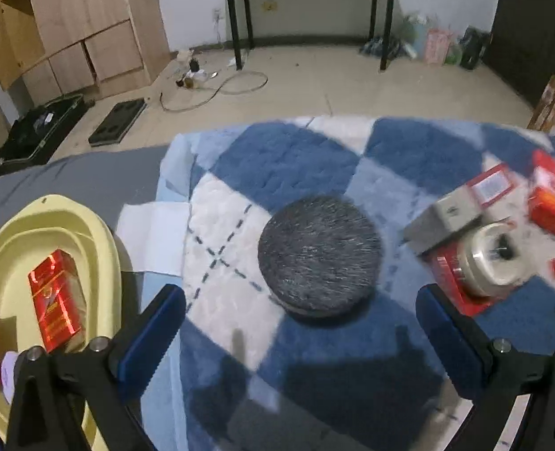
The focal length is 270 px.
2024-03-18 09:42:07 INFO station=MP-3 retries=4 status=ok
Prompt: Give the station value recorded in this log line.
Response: MP-3

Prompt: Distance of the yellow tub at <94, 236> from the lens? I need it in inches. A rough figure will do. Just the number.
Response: 7

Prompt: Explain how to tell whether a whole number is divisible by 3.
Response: Add up its digits, and if that sum is divisible by 3, so is the number.

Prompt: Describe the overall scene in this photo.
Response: A dark, round, ridged object sits on a blue and white checkered cloth, between two black gripper fingers. A pale yellow tub holding a red packet is on the left, and several small red, white and grey items are on the right. Behind the cloth is a beige floor with a cable and some scattered items.

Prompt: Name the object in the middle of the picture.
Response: A dark, round, ridged puck

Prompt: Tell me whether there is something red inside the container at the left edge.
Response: Yes, a red packet.

